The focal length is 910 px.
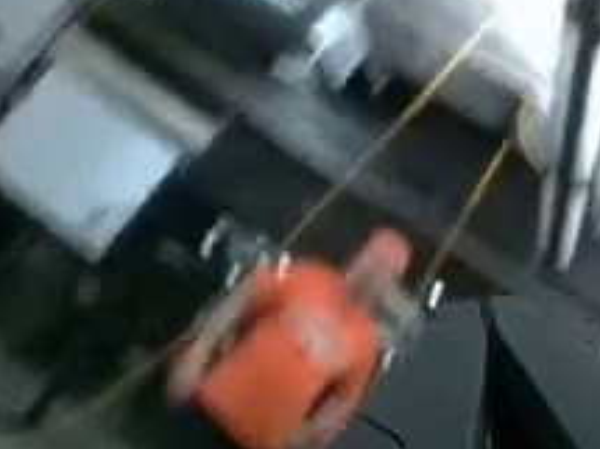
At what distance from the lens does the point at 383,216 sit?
4.697m

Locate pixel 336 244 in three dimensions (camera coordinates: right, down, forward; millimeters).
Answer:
(200, 96, 4669)

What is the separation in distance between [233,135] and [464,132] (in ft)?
4.027

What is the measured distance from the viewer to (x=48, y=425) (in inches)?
164.00

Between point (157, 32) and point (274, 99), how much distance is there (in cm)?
71.4

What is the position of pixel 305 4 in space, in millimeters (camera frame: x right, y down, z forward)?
(39, -1109, 4519)

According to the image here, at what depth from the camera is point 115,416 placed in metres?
4.264

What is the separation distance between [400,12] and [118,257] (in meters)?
1.797

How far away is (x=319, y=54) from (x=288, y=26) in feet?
0.857

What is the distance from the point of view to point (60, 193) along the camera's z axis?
15.138ft

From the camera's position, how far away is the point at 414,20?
4.145 metres

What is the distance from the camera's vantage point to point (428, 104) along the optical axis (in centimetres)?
479.7

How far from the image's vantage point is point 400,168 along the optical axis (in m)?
4.751

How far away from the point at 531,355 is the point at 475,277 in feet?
15.170

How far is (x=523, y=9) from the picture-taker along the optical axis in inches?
140.02

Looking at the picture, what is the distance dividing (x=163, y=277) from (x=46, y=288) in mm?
791

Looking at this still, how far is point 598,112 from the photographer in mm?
3539

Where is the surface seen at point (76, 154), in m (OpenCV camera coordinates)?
(-1.095, -0.355, 4.648)
